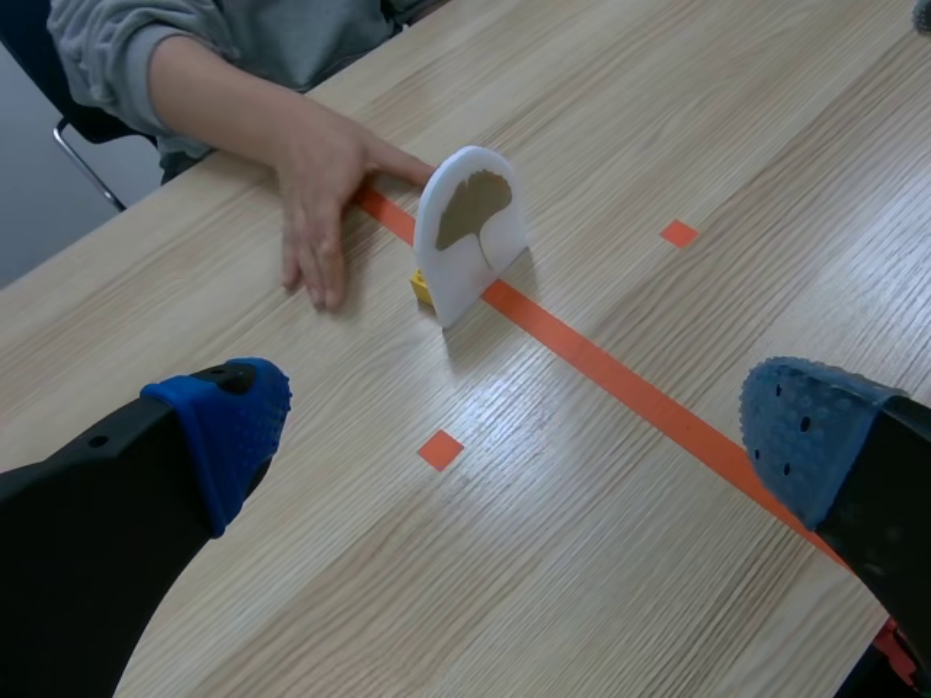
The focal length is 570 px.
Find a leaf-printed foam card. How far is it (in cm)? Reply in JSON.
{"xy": [470, 233], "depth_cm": 33.2}
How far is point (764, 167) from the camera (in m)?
0.38
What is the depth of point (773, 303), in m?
0.33
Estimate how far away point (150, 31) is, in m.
0.45
